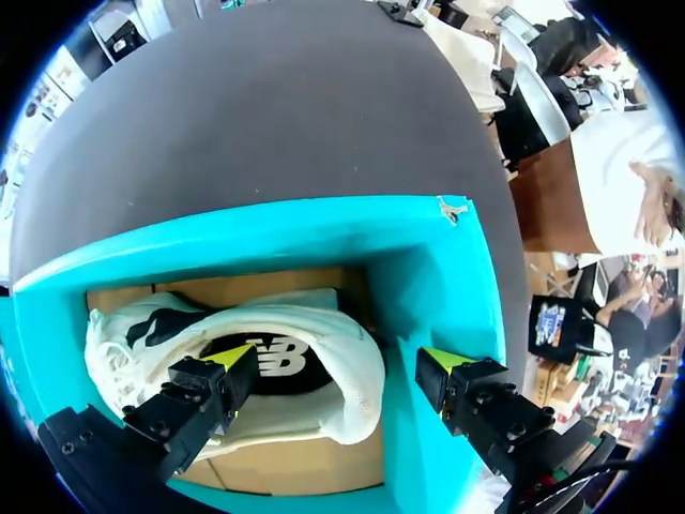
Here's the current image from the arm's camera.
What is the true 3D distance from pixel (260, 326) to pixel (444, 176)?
24.0 cm
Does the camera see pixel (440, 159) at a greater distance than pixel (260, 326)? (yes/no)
yes
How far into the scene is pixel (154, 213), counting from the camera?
18.1 cm
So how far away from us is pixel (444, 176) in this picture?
22.8 cm
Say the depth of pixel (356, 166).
21.4 cm
